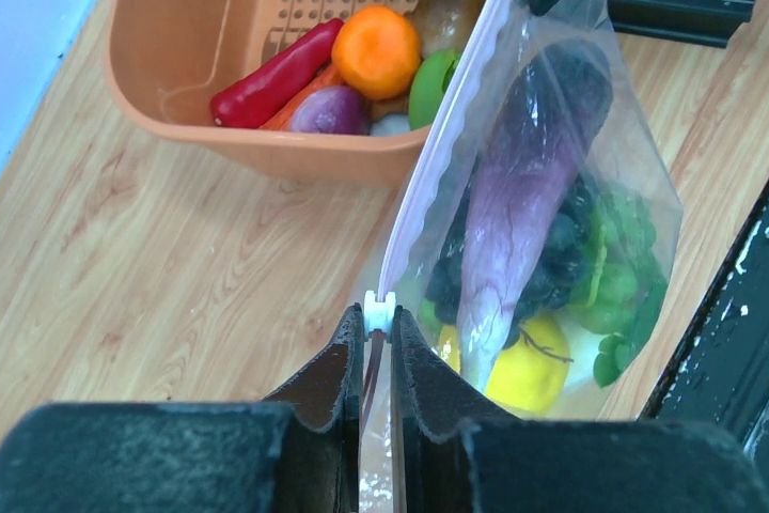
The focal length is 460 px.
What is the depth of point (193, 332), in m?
0.457
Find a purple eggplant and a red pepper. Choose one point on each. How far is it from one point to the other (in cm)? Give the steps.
Purple eggplant: pixel (556, 106), depth ≈ 18.1 cm
Red pepper: pixel (248, 102), depth ≈ 39.8 cm
Difference across the image ≈ 20.1 cm
Depth difference = 39.8 − 18.1 = 21.7 cm
Straight-line distance = √(difference across the image² + depth difference²) = √(20.1² + 21.7²) = 29.6 cm
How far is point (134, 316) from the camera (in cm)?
47.4
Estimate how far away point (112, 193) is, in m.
0.497
